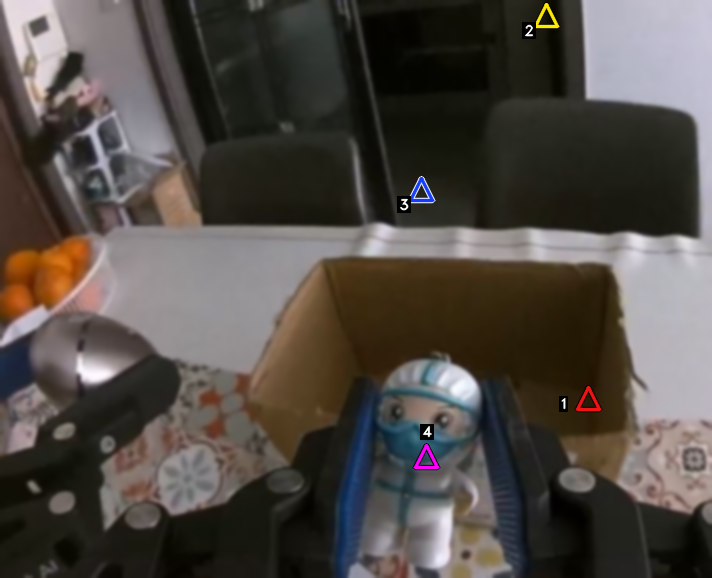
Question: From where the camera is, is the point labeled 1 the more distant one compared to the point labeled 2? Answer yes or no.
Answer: no

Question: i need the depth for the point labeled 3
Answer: 2.270 m

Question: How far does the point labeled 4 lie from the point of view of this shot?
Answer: 0.106 m

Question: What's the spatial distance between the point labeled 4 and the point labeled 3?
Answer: 2.247 m

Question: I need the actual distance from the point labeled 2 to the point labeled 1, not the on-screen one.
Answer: 1.343 m

